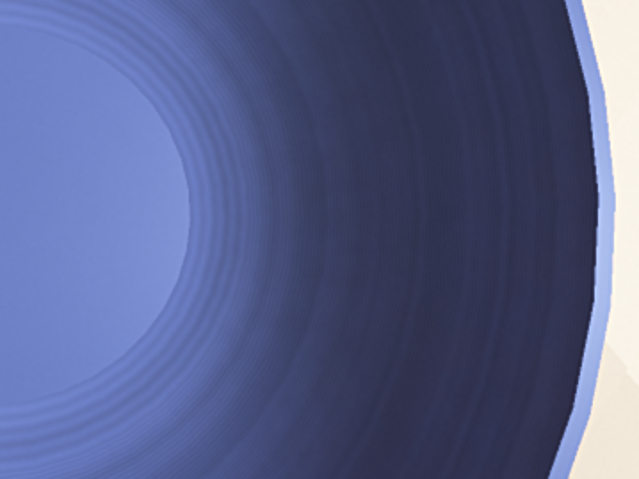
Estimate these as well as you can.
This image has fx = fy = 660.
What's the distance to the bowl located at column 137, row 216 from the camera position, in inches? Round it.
5 in from the camera.
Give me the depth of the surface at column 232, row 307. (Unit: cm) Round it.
Approximately 14 cm.
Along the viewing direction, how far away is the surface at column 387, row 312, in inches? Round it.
I'd say 5 in.
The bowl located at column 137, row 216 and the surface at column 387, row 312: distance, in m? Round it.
The distance is about 0.05 m.
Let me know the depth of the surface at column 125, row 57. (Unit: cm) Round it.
It's roughly 13 cm from the lens.
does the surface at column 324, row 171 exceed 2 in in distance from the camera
yes
